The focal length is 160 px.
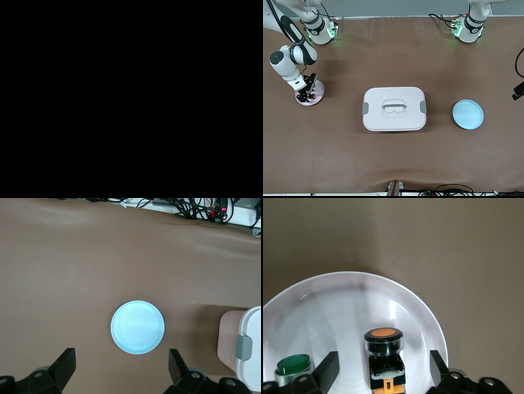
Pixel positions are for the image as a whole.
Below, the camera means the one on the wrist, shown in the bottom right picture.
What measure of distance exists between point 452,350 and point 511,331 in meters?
0.079

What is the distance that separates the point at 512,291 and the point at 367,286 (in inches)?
6.69

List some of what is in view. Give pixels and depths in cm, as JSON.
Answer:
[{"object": "white plate", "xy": [418, 316], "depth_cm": 15.8}]

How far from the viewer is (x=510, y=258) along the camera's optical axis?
181mm

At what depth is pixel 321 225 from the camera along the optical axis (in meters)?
0.143

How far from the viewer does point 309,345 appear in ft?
0.478

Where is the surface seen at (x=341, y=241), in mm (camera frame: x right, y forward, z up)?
(-50, 147, 51)

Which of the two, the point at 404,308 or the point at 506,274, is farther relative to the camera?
the point at 506,274

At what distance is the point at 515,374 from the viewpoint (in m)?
0.196

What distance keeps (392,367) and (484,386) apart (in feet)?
0.221

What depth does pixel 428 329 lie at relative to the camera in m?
0.160

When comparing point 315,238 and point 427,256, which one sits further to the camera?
point 427,256

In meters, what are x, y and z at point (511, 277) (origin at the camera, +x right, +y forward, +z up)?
(0.137, 0.183, 0.022)

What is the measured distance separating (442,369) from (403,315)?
0.200ft

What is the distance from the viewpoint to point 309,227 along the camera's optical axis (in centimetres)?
14.1

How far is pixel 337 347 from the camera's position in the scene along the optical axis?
5.97 inches

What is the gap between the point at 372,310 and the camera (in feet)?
0.504

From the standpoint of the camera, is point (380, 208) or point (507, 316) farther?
point (507, 316)
